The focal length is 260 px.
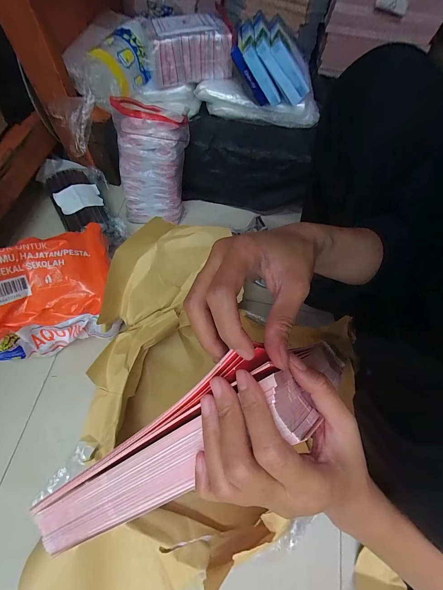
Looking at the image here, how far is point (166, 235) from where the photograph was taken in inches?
17.50

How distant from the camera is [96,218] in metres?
0.569

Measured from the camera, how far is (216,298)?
13.4 cm

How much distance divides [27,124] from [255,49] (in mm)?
518

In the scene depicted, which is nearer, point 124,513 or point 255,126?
point 124,513

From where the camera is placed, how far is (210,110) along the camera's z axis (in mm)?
609

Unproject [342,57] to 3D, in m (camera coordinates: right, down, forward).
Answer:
(0.346, -0.682, 0.773)

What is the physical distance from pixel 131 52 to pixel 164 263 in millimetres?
465

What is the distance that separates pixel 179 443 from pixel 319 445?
8.8 cm

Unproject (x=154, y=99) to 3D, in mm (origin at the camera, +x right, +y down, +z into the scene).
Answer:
(-158, -452, 605)

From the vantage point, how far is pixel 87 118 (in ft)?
1.703

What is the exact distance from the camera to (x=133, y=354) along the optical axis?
0.406 m

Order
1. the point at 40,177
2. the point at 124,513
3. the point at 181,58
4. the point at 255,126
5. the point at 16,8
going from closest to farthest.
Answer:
the point at 124,513 < the point at 16,8 < the point at 181,58 < the point at 255,126 < the point at 40,177

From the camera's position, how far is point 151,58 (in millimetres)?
531

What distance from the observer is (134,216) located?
0.652m

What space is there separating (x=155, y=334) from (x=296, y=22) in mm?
921

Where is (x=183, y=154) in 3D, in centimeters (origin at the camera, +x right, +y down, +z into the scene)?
(-8.6, -31.0, 57.6)

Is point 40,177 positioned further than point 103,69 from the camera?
Yes

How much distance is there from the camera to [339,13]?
70.0 centimetres

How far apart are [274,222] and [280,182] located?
4.40 inches

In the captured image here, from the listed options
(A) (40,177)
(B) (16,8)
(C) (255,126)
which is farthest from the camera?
(A) (40,177)

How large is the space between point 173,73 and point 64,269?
1.573 feet
